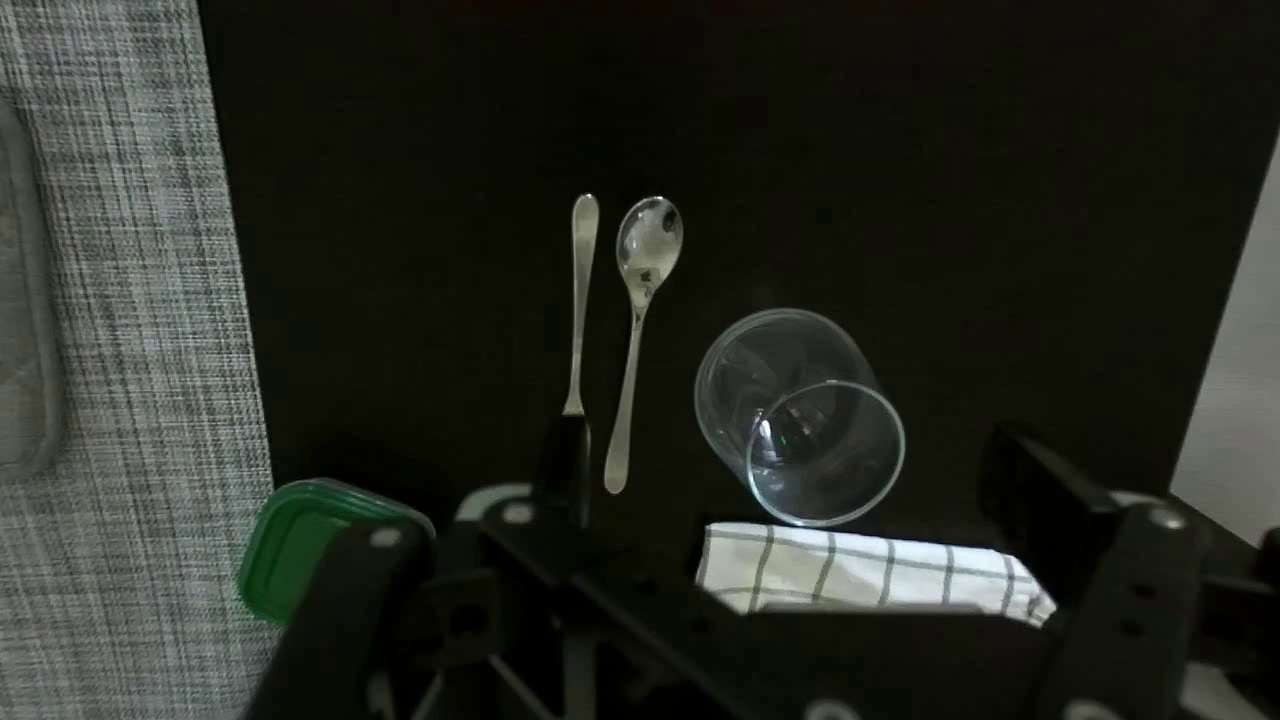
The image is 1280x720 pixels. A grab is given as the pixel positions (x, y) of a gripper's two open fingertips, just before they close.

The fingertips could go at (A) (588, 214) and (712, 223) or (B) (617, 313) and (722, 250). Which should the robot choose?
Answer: A

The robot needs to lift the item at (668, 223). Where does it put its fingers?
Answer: [[575, 244], [721, 242]]

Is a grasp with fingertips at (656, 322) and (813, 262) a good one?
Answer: No

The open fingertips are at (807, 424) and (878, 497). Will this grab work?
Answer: Yes

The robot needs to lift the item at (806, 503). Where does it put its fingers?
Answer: [[671, 384], [808, 289]]

